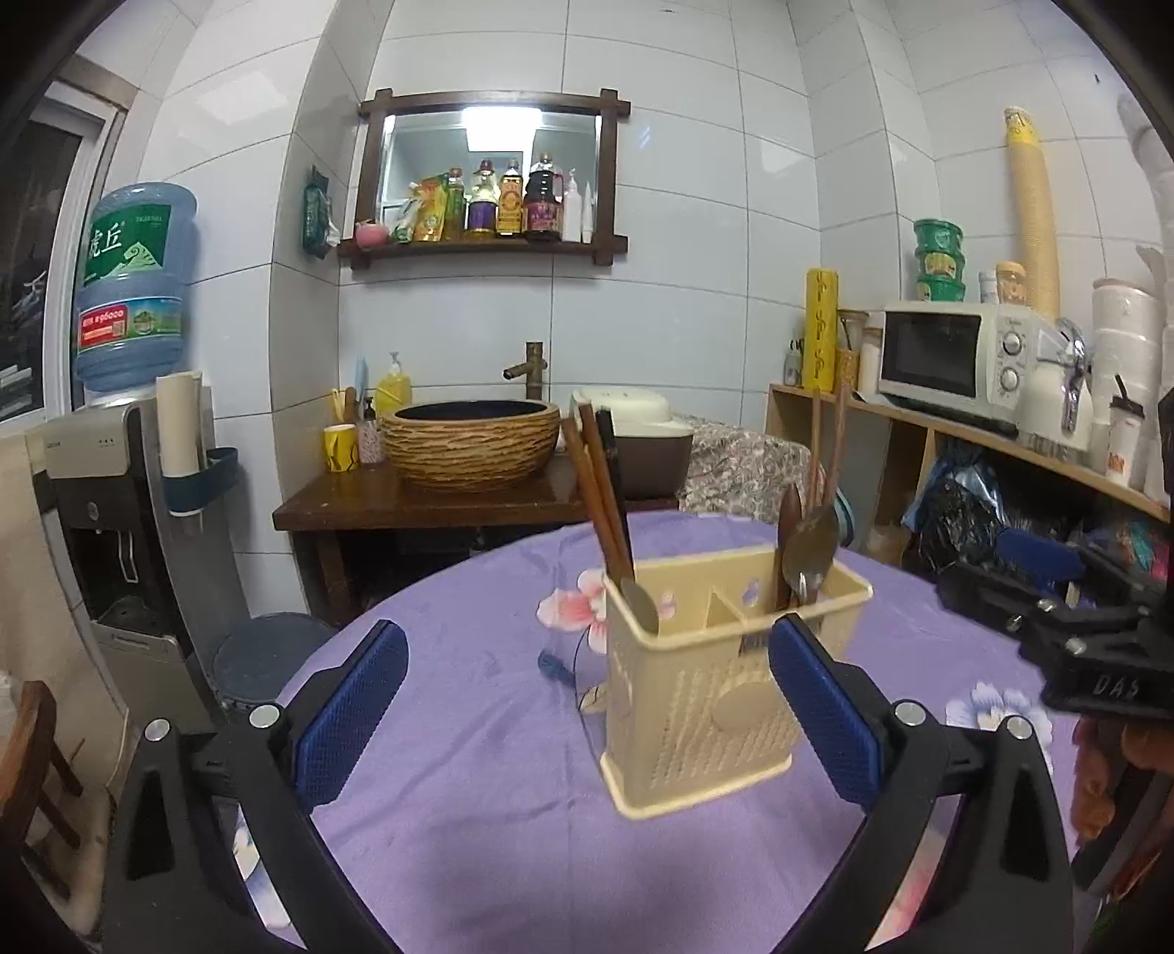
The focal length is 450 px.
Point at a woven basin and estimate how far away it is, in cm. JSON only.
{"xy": [470, 441], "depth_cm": 77.2}
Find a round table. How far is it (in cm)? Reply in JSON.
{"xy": [456, 830], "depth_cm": 20.9}
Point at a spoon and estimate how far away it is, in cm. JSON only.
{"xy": [640, 604], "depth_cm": 21.7}
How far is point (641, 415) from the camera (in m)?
0.766
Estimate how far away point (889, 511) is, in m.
1.051
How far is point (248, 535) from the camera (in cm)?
75.6
